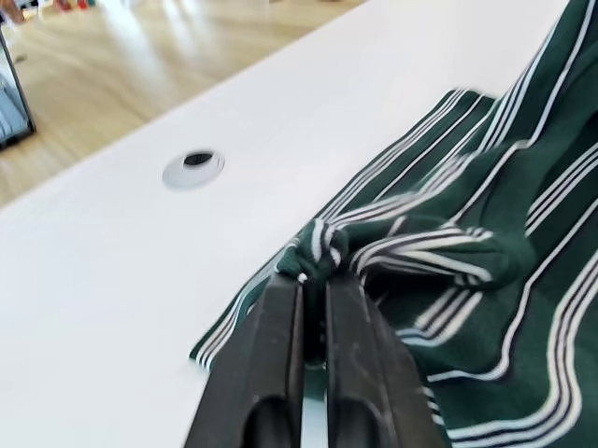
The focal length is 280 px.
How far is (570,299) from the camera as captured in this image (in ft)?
0.437

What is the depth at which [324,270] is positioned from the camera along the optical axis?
8.0cm

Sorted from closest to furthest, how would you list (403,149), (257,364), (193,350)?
1. (257,364)
2. (193,350)
3. (403,149)

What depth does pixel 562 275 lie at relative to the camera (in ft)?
0.492

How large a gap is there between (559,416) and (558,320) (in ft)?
0.130

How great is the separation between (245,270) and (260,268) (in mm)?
11

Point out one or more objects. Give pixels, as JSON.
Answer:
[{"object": "wood floor", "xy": [103, 85]}]

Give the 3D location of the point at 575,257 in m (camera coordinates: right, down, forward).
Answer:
(0.148, 0.008, 0.154)

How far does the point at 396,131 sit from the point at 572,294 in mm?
175

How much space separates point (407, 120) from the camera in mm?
255

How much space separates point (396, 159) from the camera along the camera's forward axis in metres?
0.228

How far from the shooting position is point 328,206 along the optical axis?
210 millimetres

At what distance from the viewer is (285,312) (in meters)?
0.068

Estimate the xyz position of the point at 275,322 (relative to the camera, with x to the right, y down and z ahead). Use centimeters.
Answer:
(-0.7, 1.8, 6.5)

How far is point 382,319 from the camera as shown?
2.72 inches

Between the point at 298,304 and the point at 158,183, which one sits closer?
the point at 298,304

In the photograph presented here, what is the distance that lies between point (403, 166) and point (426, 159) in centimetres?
2.2
